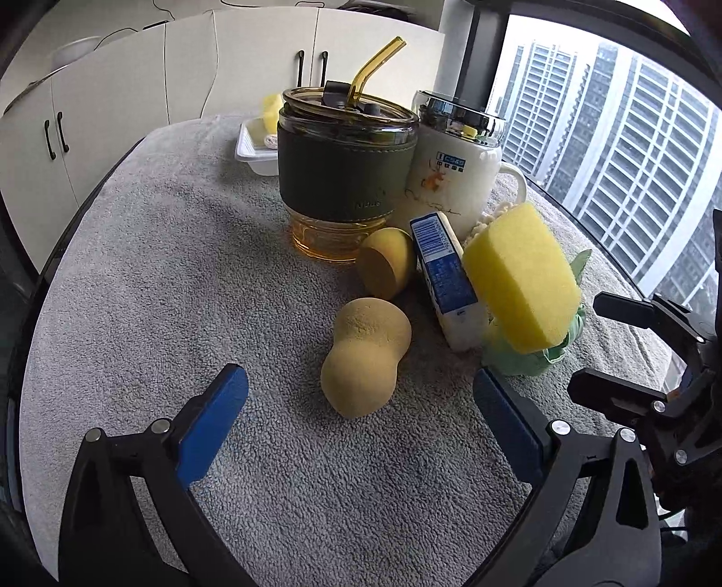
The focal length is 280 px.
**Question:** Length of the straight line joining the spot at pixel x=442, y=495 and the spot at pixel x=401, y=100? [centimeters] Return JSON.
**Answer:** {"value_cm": 87.8}

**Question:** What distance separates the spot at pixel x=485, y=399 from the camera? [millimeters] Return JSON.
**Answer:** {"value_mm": 96}

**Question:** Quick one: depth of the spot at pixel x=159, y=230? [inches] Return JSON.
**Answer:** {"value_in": 7.9}

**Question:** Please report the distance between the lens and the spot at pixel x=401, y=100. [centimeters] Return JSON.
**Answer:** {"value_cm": 68.0}

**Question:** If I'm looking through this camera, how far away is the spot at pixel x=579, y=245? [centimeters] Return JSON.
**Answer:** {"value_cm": 29.1}

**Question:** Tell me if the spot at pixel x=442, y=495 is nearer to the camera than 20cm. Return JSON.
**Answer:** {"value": true}

